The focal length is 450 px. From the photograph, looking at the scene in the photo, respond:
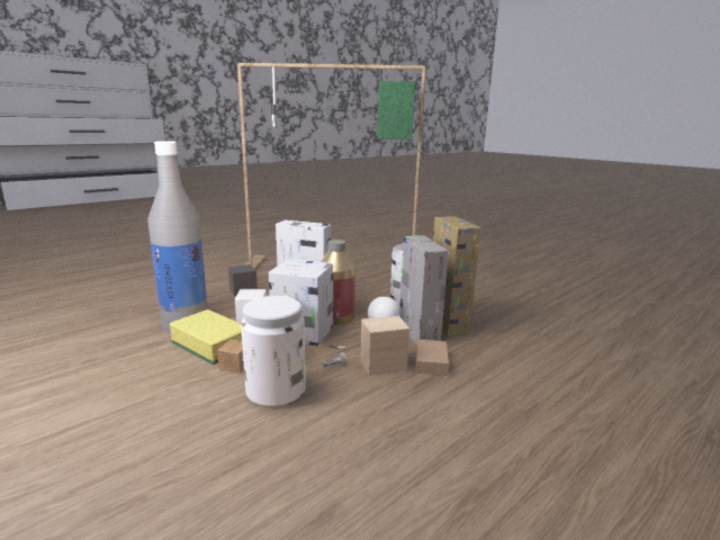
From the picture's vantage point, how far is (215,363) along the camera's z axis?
0.651 m

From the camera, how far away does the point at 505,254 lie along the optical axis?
4.018 feet

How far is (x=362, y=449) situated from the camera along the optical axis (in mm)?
491

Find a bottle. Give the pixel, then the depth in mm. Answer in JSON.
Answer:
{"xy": [176, 243], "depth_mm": 692}

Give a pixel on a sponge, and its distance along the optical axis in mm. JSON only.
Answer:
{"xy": [205, 334], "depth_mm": 664}

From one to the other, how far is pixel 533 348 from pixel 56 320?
80.4 cm

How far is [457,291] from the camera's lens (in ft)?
2.389

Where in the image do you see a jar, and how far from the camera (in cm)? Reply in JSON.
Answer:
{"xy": [273, 350], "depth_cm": 52.9}

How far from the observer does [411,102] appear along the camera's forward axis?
89.0cm

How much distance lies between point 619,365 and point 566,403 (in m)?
0.158

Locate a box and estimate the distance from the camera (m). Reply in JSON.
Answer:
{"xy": [307, 291], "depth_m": 0.685}

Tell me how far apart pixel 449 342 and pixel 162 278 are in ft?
1.533

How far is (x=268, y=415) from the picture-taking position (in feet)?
1.783

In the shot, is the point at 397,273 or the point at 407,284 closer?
the point at 407,284

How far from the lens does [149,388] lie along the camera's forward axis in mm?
592

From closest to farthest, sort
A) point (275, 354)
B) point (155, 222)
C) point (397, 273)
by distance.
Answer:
point (275, 354) < point (155, 222) < point (397, 273)

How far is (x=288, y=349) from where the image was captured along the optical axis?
536 mm

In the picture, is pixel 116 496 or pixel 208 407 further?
pixel 208 407

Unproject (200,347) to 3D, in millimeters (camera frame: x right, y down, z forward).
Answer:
(-231, 112, 657)

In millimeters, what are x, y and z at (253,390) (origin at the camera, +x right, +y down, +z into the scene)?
(-130, 148, 553)

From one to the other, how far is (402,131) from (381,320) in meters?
0.438
